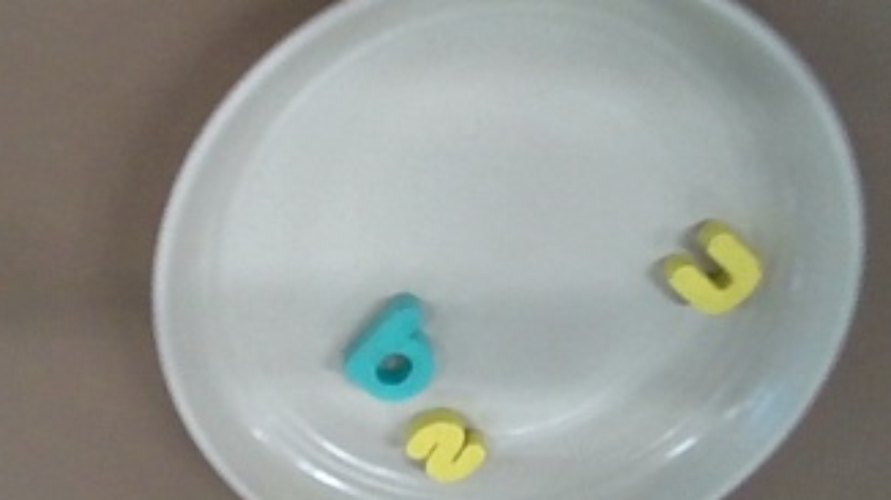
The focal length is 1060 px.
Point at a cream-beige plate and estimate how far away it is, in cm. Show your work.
Location: (523, 75)
Opposite edges: (185, 427), (831, 105)
Apparent span = √((831 − 185)² + (427 − 105)²) = 722 px
Real span ≈ 19.8 cm
Depth = focal length × real span ÷ apparent span = 1060 × 19.8 ÷ 722 = 29.1 cm
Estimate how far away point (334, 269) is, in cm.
30.9
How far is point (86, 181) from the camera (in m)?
0.300
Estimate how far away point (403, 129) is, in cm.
29.2
